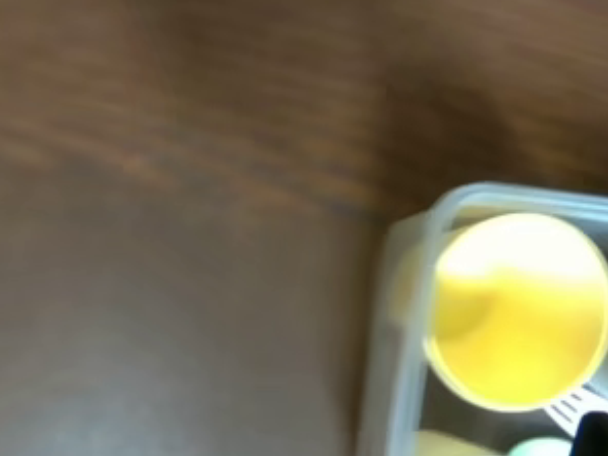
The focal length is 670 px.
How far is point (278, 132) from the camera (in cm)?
34.0
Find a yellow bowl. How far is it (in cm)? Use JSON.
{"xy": [522, 331], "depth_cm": 29.6}
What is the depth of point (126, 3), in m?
0.34
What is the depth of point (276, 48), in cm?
34.2
